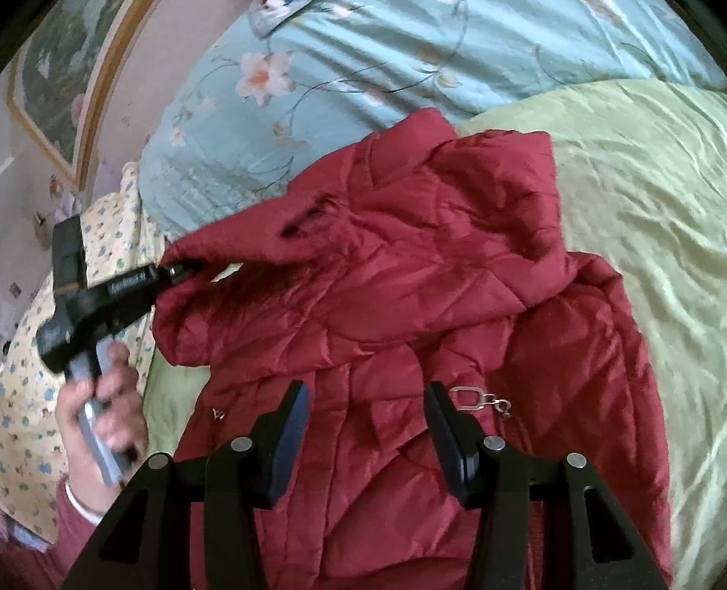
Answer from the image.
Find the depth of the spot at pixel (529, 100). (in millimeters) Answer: 283
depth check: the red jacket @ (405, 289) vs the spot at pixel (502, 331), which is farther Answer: red jacket @ (405, 289)
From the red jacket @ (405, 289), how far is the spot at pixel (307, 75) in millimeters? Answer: 357
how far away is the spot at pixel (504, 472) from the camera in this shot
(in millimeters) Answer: 59
